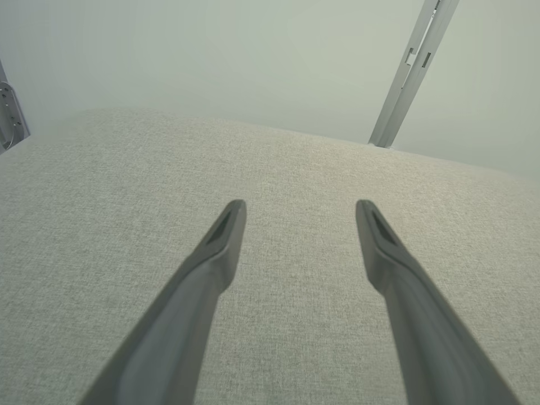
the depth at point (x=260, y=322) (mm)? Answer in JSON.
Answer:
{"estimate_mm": 200}
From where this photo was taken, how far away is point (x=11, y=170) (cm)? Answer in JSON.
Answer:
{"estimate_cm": 29.5}
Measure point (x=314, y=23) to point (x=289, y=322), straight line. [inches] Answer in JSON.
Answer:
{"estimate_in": 25.0}
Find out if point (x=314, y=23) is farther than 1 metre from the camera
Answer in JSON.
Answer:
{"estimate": false}
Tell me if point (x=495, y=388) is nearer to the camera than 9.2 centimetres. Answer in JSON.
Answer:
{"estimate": true}
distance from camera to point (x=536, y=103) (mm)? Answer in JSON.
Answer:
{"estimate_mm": 667}
